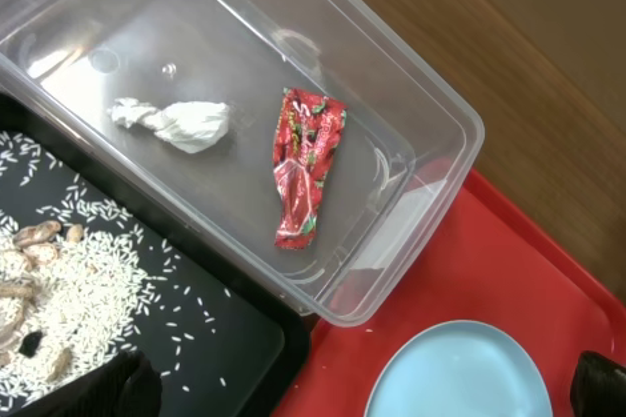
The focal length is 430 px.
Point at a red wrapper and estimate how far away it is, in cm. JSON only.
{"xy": [313, 115], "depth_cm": 36.3}
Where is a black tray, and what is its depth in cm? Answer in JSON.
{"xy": [253, 353], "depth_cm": 31.8}
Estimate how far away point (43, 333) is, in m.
0.270
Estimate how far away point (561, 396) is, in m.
0.417
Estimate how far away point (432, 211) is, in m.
0.292
